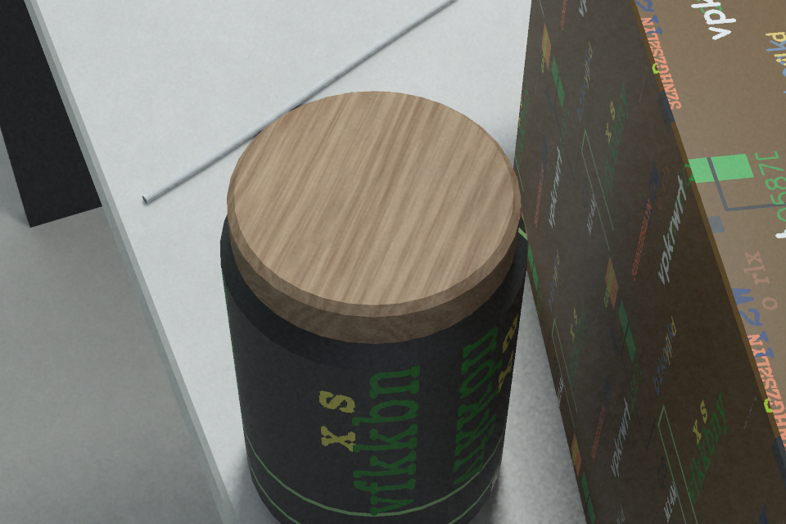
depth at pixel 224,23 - 58.7 cm
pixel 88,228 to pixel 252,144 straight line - 103.8 cm
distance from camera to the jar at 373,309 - 34.9 cm
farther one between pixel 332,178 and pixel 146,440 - pixel 146,440
